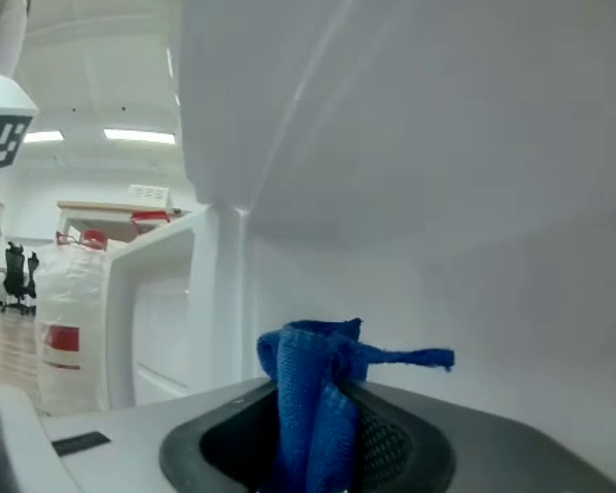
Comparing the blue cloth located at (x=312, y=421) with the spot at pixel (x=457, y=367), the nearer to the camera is the blue cloth located at (x=312, y=421).
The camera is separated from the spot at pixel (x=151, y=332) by 223mm.
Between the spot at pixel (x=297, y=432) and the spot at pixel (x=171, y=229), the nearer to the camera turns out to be the spot at pixel (x=297, y=432).
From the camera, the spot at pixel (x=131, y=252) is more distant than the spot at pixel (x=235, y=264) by 84mm.
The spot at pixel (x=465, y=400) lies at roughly 117mm from the camera.
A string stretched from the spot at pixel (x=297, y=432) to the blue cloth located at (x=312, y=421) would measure 9mm.
